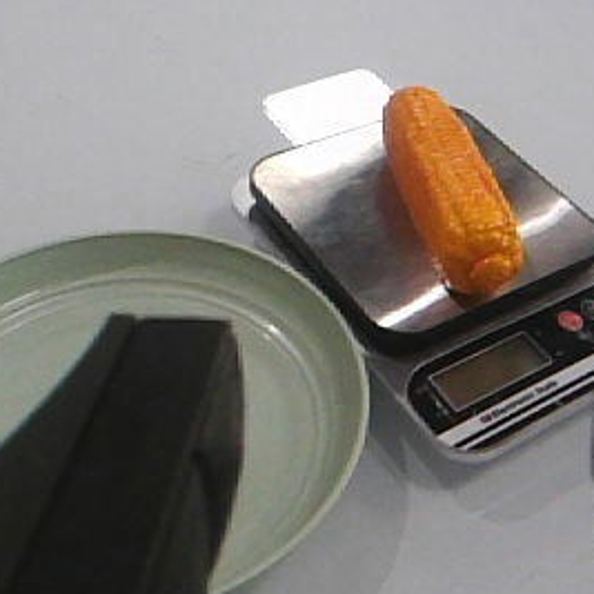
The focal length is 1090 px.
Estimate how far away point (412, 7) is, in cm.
77.5
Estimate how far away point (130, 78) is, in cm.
66.7
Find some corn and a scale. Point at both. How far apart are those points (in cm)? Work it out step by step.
Corn: at (454, 196), depth ≈ 48.2 cm
Scale: at (483, 370), depth ≈ 47.2 cm
Offset across the image ≈ 7.5 cm
Depth offset = 48.2 - 47.2 = 1.0 cm
Straight-line distance = √(offset across the image² + depth offset²) = √(7.5² + 1.0²) = 7.6 cm
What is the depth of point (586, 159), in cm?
64.9
